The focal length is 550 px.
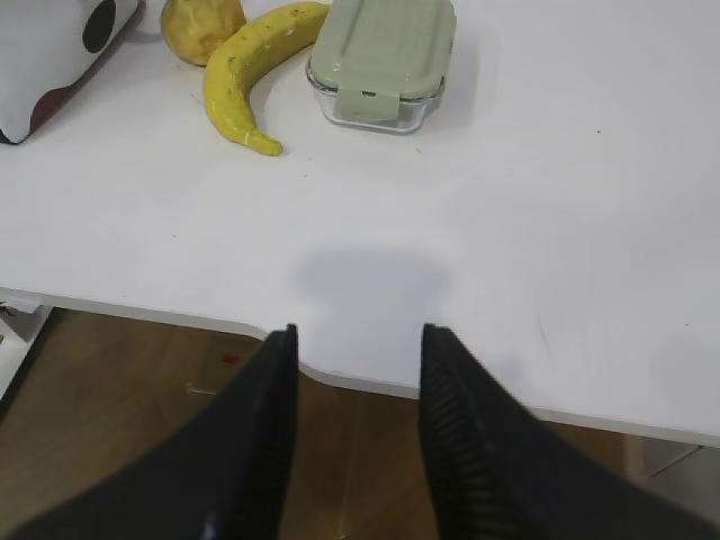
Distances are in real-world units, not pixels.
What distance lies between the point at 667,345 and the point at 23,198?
17.61 inches

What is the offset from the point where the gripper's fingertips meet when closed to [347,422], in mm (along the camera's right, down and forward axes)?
(-30, 320, 985)

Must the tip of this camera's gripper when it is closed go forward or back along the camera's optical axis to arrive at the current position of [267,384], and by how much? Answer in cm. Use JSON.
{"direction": "back", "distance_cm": 2.9}

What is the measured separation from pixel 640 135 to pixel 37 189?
47.4 cm

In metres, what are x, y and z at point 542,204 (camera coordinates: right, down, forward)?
(0.135, -0.034, 0.414)

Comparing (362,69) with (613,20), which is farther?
(613,20)

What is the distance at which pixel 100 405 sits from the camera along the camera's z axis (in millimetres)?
1110

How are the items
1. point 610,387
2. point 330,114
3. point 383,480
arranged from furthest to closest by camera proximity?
point 383,480 → point 330,114 → point 610,387

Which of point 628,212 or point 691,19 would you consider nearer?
point 628,212

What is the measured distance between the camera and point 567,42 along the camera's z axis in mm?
537

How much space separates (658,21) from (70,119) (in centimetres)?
56.3

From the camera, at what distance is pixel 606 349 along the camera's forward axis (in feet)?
1.13

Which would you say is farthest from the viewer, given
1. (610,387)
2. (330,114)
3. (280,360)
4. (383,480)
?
(383,480)

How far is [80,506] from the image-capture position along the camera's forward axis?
61 mm

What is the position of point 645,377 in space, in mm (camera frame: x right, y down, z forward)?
(170, 77, 335)

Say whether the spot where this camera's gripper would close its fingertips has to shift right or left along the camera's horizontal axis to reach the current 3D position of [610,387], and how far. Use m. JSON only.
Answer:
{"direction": "right", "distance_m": 0.148}

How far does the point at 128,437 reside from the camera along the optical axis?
107.5 centimetres

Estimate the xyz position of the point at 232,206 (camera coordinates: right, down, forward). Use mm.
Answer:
(-95, -32, 403)

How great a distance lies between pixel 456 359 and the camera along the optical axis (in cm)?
10.1

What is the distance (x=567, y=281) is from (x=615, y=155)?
13.9 centimetres

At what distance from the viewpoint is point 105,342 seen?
3.892 feet

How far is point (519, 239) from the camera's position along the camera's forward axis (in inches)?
15.52

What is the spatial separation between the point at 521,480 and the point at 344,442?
107.6cm

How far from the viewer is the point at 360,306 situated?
1.174 feet

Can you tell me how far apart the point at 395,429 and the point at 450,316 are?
2.655ft

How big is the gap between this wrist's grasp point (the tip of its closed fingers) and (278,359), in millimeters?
26

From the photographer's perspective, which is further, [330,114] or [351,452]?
[351,452]
